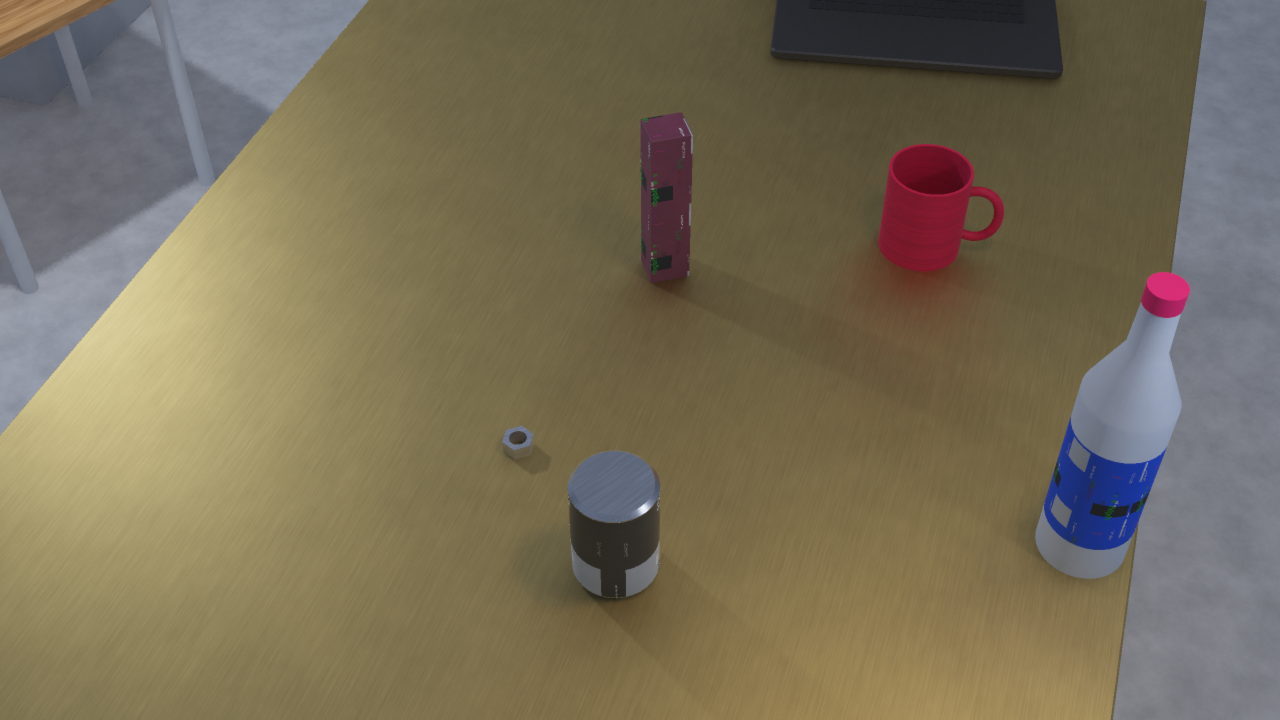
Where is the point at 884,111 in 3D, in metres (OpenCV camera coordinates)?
(0.282, -0.286, 1.710)

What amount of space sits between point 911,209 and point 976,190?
70 millimetres

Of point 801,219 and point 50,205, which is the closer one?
point 801,219

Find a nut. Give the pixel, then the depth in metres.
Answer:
(518, 436), 1.356 metres

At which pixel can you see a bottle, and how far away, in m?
(1115,441), 1.131 m

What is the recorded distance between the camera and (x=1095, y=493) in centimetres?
117.6

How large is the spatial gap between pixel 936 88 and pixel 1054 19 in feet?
0.671

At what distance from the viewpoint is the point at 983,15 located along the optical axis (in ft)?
5.985

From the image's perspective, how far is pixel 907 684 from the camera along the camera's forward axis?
3.872 ft

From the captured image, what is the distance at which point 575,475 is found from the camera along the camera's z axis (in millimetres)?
1189

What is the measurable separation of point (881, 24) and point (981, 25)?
122mm

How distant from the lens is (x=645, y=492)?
3.860ft

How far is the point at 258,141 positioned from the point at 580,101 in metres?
0.369

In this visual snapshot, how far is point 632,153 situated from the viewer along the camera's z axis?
1.656m

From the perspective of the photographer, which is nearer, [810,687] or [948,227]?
[810,687]

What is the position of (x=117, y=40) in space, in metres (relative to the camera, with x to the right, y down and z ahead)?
(-1.083, -0.662, 3.077)

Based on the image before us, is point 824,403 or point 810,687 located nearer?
point 810,687

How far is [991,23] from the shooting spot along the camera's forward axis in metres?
1.814

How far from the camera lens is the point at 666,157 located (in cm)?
139.7
